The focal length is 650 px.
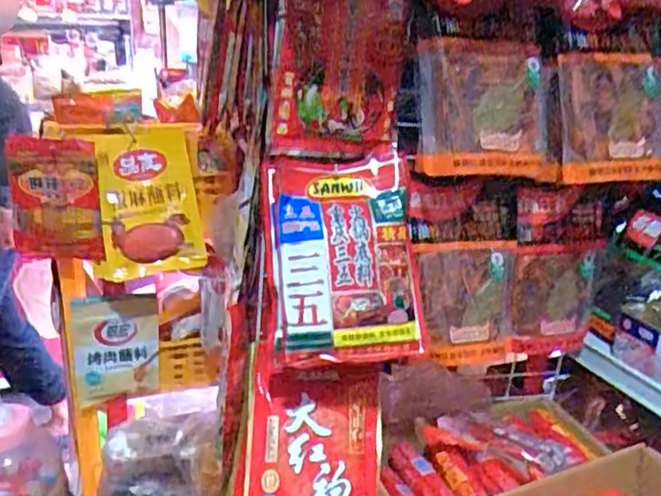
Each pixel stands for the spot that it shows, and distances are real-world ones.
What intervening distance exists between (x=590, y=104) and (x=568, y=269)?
24.1 cm

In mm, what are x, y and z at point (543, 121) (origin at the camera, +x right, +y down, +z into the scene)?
(263, -156, 799)

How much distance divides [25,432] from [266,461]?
0.62m

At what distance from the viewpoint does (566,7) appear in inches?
30.54

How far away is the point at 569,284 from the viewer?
93.0cm

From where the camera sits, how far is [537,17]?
2.533 ft

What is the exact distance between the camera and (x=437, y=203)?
0.83 m

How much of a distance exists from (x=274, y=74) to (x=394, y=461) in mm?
543

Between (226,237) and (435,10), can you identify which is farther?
(226,237)

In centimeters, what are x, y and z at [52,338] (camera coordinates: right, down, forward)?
(-89.6, 29.0, 208.4)

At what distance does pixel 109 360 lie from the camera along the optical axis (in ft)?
3.87

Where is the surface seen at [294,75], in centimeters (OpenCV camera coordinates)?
(-4.2, -20.1, 75.1)

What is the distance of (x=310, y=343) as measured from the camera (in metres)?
0.75

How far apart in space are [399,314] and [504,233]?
0.20m

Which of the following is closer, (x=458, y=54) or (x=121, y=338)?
(x=458, y=54)

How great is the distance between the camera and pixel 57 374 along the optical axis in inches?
71.00

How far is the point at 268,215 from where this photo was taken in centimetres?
78.3

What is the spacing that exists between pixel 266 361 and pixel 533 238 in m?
0.41

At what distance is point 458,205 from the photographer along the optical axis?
0.85m

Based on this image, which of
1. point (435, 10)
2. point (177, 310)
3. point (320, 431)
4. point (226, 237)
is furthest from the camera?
point (177, 310)

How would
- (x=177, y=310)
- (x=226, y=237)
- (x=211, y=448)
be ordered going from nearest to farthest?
(x=226, y=237) < (x=211, y=448) < (x=177, y=310)

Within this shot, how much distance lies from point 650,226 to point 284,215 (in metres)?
0.66

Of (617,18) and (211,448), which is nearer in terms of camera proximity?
(617,18)
